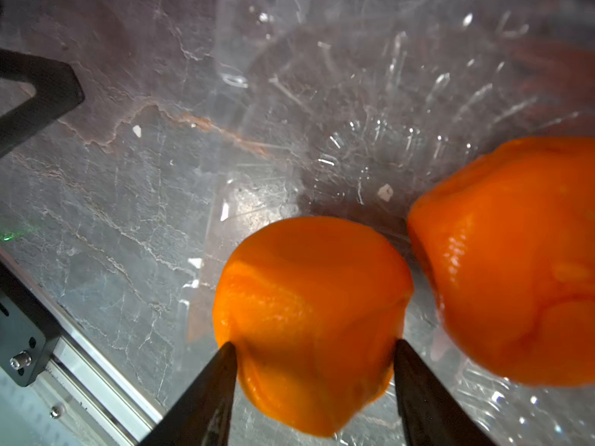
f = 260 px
claw alignment to the frontmost orange at (289, 334): Left: 0.7 centimetres / up: 2.3 centimetres.
the frontmost orange at (289, 334) camera depth: 7.7 centimetres.
